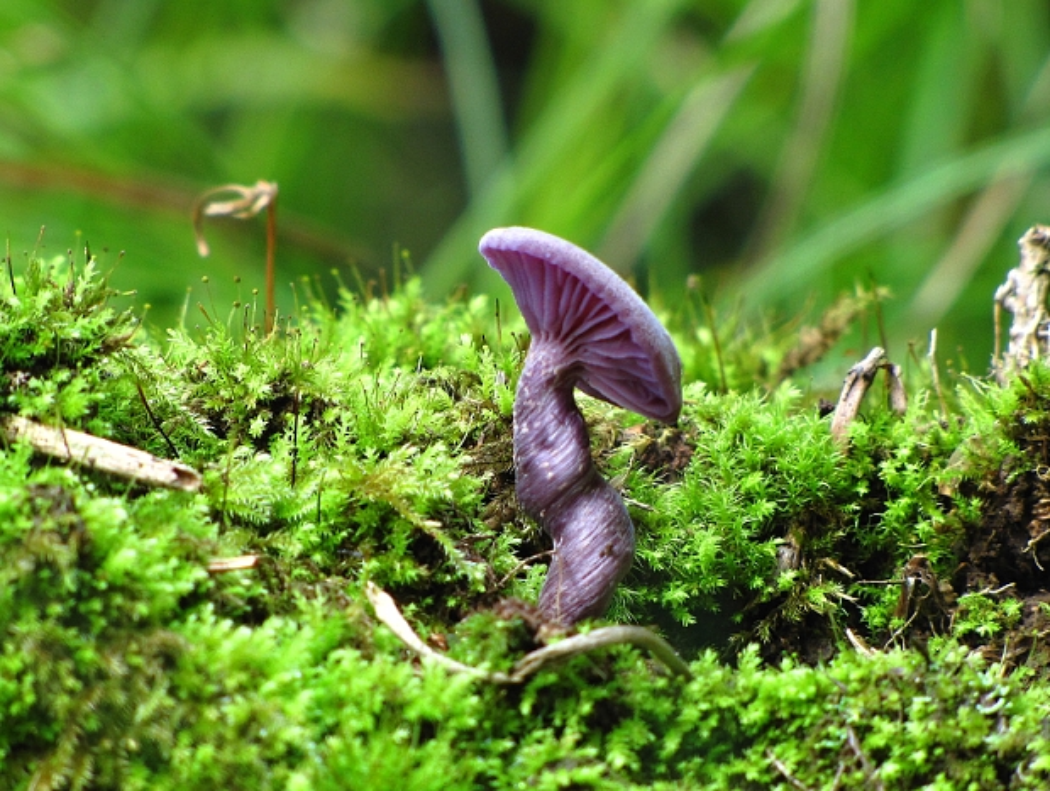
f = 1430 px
* **the curved mushroom stem located at column 566, row 492 distance to camera:** 15.7 centimetres.
* **range to the curled dry stem located at column 534, row 658:** 13.8 centimetres.
* **the mushroom cap depth (from camera):** 15.5 centimetres.
